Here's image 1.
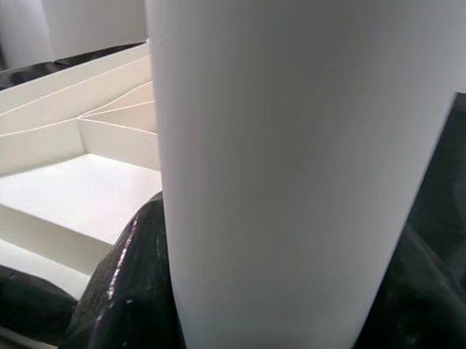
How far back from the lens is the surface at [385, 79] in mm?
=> Approx. 45 millimetres
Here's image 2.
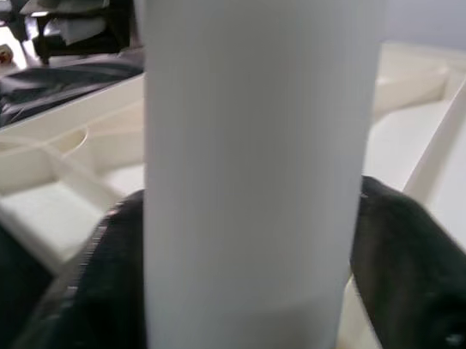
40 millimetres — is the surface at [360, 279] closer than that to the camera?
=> No
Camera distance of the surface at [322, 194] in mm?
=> Approx. 57 millimetres
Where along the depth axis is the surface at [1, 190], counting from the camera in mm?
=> Approx. 238 millimetres
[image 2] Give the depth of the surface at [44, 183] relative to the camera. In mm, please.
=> Approx. 253 millimetres
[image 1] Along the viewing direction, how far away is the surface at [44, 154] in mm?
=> Approx. 289 millimetres
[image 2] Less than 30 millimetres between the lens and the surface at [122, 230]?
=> No
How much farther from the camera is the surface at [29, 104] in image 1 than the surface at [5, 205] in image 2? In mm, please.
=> 99 millimetres
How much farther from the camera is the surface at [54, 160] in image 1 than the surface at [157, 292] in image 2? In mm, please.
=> 232 millimetres
